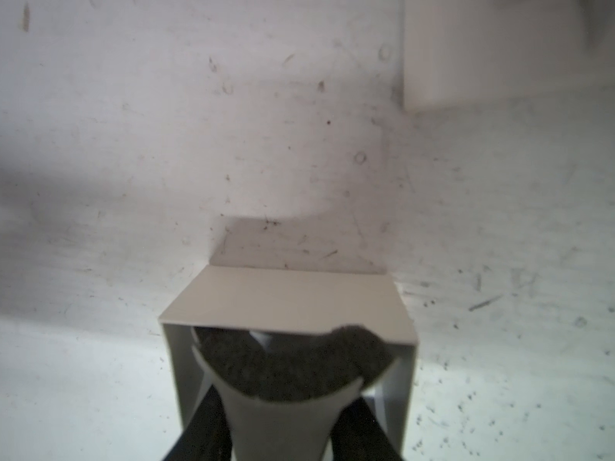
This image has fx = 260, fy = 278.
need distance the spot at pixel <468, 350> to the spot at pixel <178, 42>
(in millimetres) about 147 millimetres
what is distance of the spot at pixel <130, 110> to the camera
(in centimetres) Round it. about 9 centimetres
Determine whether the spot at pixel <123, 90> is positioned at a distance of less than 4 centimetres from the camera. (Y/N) N
